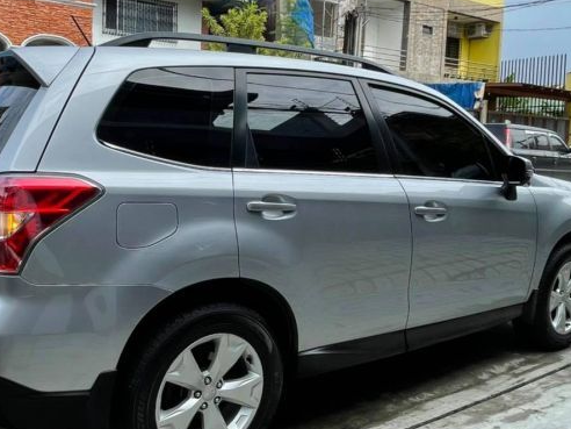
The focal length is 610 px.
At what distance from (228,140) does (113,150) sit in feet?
1.73

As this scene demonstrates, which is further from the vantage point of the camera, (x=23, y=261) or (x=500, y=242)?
(x=500, y=242)

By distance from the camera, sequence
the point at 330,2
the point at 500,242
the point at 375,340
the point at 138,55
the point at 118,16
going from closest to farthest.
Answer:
1. the point at 138,55
2. the point at 375,340
3. the point at 500,242
4. the point at 118,16
5. the point at 330,2

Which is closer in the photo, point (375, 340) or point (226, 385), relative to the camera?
point (226, 385)

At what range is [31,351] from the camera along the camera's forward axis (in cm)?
206

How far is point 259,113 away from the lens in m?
2.72

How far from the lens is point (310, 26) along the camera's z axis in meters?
17.5

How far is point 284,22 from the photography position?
17.0 meters

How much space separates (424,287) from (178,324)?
1.44 meters

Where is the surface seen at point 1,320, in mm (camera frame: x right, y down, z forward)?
(-968, 361, 2032)

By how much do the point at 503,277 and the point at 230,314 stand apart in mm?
1940

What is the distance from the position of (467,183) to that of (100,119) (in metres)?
2.11

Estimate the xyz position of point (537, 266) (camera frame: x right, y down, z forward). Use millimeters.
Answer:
(1551, 317, 3968)

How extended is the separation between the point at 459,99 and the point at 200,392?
2058cm

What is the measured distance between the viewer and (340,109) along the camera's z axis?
305cm

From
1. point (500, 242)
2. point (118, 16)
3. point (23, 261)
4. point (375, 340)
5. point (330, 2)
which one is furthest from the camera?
point (330, 2)

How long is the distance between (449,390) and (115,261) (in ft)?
7.54

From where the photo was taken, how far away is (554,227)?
4.00 m

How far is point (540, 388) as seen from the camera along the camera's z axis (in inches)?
145

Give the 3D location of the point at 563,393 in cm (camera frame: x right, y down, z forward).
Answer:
(154, 99, 363)

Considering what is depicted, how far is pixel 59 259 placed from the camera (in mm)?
2078

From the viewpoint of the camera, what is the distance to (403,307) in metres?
3.16

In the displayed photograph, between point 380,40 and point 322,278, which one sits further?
point 380,40
